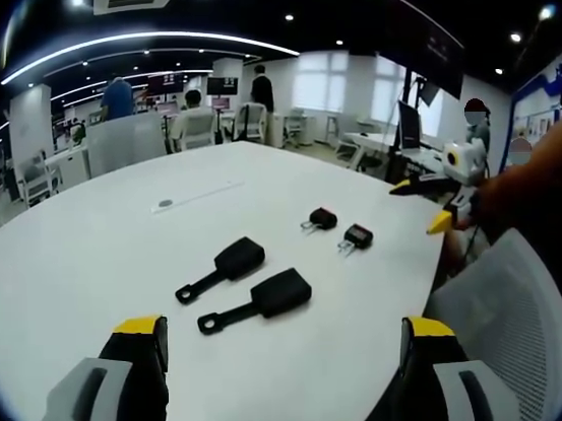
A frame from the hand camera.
(1) depth from camera for point x=324, y=136
[1] 2.64 m [2] 1.56 m [3] 4.47 m
Solution: 3
(2) Point x=322, y=96 or point x=201, y=238, farther from camera?
[1] point x=322, y=96 [2] point x=201, y=238
Solution: 1
(3) What's nearer the camera in this picture, point x=383, y=287 or point x=179, y=310?
[1] point x=179, y=310 [2] point x=383, y=287
Solution: 1
(4) How far back from the lens is point x=211, y=74?
[1] 5.32 m [2] 2.66 m
Solution: 1
(5) Distance of point x=381, y=92 from camera < 1.6 m?
[1] Yes [2] No
Solution: 2
(6) what is distance between point x=324, y=136 and point x=381, y=92
[1] 1.61 m [2] 0.43 m [3] 0.66 m [4] 1.03 m
Solution: 1
(7) Could you work out the distance between point x=211, y=74 and point x=322, y=96?
[1] 3.56 m [2] 11.97 m [3] 5.34 m [4] 7.99 m
Solution: 1
